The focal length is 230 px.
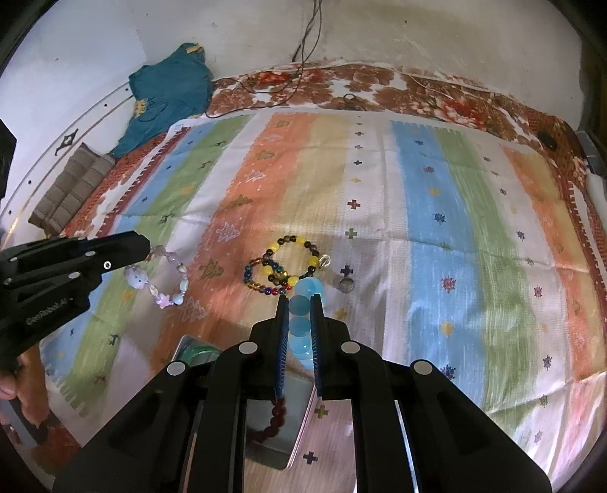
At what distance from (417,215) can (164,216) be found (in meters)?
0.45

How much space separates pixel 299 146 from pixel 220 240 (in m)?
0.26

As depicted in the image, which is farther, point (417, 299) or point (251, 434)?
point (417, 299)

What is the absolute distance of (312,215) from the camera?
1.143 feet

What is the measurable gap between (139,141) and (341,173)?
75.9 cm

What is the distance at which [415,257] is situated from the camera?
28.9cm

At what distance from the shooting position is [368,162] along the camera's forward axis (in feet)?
1.35

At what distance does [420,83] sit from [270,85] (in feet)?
1.74

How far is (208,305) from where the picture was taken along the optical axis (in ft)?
0.94

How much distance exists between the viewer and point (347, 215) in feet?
1.12

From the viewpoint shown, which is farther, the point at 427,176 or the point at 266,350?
the point at 427,176

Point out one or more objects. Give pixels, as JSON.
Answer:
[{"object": "multicoloured bead bracelet", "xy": [266, 279]}, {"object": "dark red bead bracelet", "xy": [271, 421]}, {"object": "light-blue bead bracelet", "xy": [302, 330]}]

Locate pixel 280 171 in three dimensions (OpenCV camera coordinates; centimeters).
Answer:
(-4.2, -14.3, 42.2)

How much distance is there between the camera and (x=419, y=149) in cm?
42.8

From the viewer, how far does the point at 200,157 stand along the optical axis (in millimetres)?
499

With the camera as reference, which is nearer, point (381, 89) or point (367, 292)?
point (367, 292)

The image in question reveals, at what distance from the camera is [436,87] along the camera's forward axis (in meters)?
0.55

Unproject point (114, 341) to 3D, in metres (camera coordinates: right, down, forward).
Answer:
(-0.298, 0.147, 0.256)
